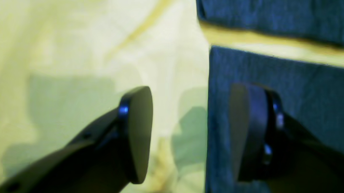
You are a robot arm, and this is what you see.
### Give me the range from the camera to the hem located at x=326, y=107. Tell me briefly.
Around 16.7 centimetres.

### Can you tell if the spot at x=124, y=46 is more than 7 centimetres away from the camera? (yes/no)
Yes.

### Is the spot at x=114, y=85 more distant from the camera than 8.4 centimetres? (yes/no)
Yes.

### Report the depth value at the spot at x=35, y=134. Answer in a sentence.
It's about 13.2 centimetres away.

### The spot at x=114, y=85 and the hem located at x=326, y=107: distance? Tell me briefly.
Estimated: 15.8 centimetres.

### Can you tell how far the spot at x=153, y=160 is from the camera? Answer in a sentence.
It's roughly 13.6 centimetres from the lens.

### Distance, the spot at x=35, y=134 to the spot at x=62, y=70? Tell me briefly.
Straight line: 3.9 centimetres.

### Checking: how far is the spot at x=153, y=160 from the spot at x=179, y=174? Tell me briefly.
approx 1.7 centimetres

